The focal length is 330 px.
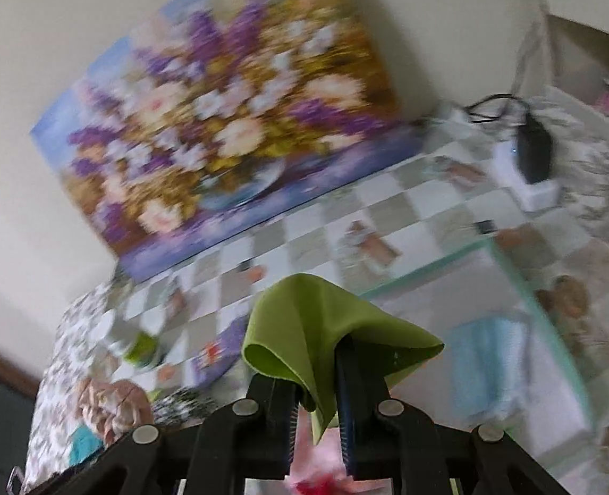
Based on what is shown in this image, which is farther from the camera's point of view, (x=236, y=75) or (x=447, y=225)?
(x=236, y=75)

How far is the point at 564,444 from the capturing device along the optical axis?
0.549ft

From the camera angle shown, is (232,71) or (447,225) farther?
(232,71)

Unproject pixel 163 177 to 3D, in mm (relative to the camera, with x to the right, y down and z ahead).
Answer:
(-236, -117, 503)

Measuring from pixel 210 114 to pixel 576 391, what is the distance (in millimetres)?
557

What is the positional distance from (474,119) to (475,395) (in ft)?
1.46

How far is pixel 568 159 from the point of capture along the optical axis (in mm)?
346

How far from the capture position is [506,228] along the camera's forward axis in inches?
13.14

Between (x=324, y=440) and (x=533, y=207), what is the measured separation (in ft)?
1.15

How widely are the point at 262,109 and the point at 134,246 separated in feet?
1.15

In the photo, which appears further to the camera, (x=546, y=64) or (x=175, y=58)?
(x=546, y=64)

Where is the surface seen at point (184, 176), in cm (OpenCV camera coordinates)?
(-19.8, -11.8, 50.3)

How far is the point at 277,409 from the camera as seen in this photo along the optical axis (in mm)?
79

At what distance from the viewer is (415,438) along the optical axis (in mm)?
61

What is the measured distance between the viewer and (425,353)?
119mm

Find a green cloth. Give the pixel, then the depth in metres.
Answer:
(322, 330), 0.109 metres

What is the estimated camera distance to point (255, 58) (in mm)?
411

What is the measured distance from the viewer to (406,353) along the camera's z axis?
11.7 centimetres
